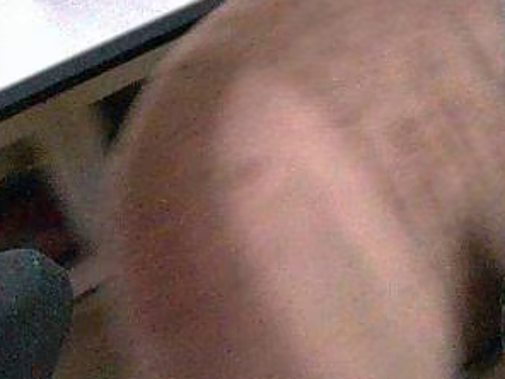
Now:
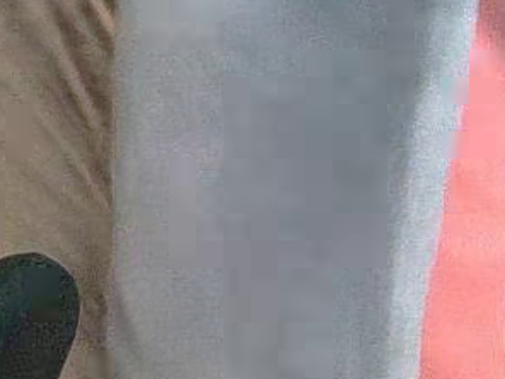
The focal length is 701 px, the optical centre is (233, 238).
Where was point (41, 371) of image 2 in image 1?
on the gripper
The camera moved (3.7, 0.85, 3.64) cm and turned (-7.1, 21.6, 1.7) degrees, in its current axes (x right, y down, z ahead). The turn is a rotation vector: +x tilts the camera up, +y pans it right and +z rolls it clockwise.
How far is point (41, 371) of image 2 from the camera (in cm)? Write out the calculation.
In image 1: it moves with the camera, so can't triangulate
Depth ≈ 8.8 cm
